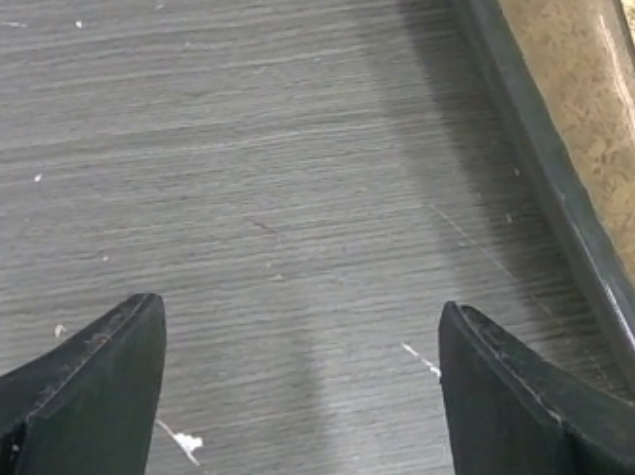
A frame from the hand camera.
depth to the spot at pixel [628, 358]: 25.7 cm
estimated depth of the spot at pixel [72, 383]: 9.7 cm
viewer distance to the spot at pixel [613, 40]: 24.1 cm
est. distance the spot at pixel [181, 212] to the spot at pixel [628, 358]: 18.2 cm
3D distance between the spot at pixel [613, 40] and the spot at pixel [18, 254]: 23.9 cm
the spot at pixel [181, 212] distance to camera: 31.2 cm
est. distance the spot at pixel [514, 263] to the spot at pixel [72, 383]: 25.3 cm
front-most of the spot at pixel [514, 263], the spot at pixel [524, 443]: the spot at pixel [524, 443]
